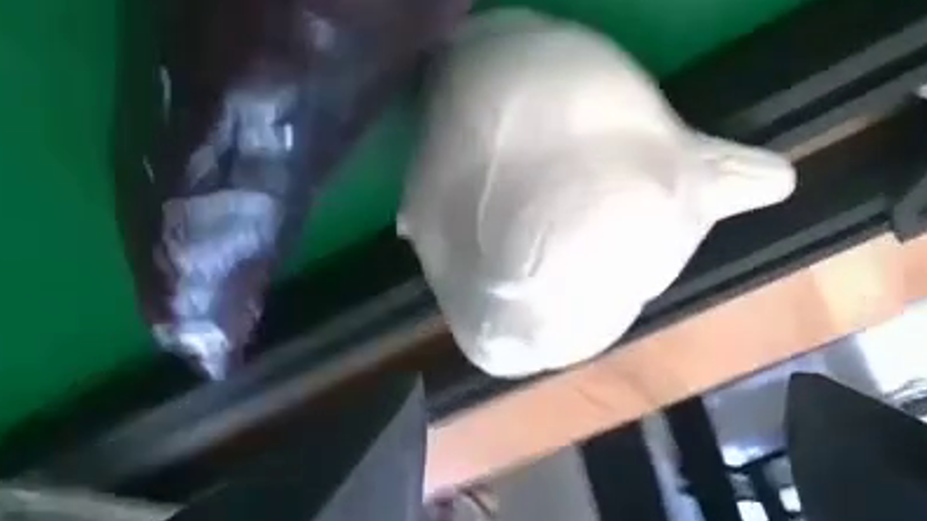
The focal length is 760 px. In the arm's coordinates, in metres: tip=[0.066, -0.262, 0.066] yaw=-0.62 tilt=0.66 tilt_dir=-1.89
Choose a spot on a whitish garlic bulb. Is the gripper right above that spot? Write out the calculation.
Whitish garlic bulb: pixel (564, 198)
Going straight down, the gripper lands at: (577, 307)
Error right in the image ≈ 0.000 m
Error up in the image ≈ 0.014 m
Image right, in the arm's axes = (cos(yaw), sin(yaw)) = (cos(-0.62), sin(-0.62)) = (0.814, -0.581)
Image up, in the arm's axes = (-sin(yaw), cos(yaw)) = (0.581, 0.814)
Move = error right * image right + error up * image up = 0.000 * (0.814, -0.581) + 0.014 * (0.581, 0.814) = (0.008, 0.011) m
New position = tip + move = (0.066, -0.262) + (0.008, 0.011) = (0.074, -0.251) m
Distance to move = sqrt(0.008^2 + 0.011^2) = 0.014 m
Lined up (within 0.02 m)? 0.014 < 0.02, so yes
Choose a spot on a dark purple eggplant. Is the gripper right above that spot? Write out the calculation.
Dark purple eggplant: pixel (285, 57)
Going straight down, the gripper lands at: (577, 307)
Error right in the image ≈ -0.033 m
Error up in the image ≈ 0.036 m
Image right, in the arm's axes = (cos(yaw), sin(yaw)) = (cos(-0.62), sin(-0.62)) = (0.814, -0.581)
Image up, in the arm's axes = (-sin(yaw), cos(yaw)) = (0.581, 0.814)
Move = error right * image right + error up * image up = -0.033 * (0.814, -0.581) + 0.036 * (0.581, 0.814) = (-0.006, 0.048) m
New position = tip + move = (0.066, -0.262) + (-0.006, 0.048) = (0.060, -0.214) m
Distance to move = sqrt((-0.006)^2 + 0.048^2) = 0.048 m
Lined up (within 0.02 m)? 0.048 >= 0.02, so no
